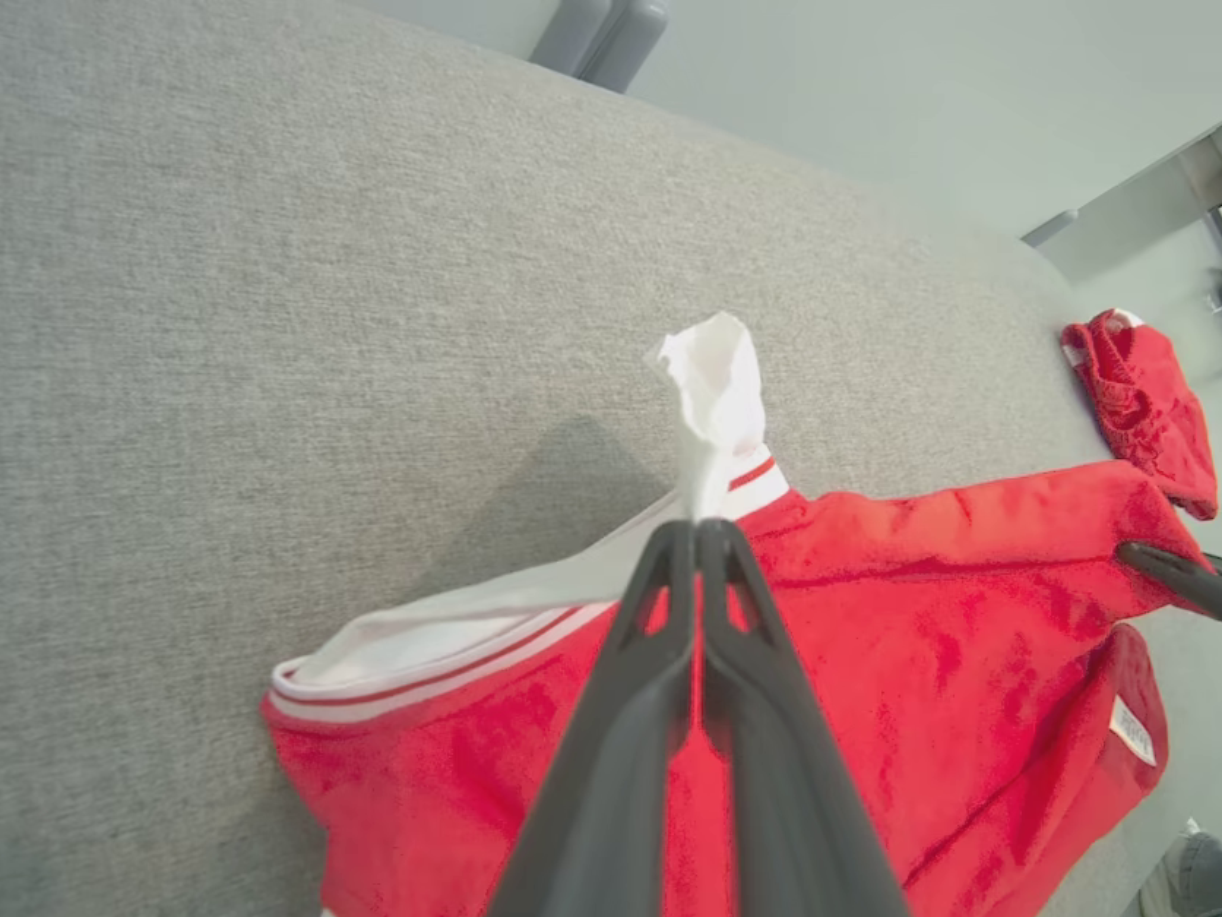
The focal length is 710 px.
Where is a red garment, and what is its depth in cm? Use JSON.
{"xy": [1151, 419], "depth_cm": 54.2}
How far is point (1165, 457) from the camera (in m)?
0.568
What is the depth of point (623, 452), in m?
0.254
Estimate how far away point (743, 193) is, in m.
0.370
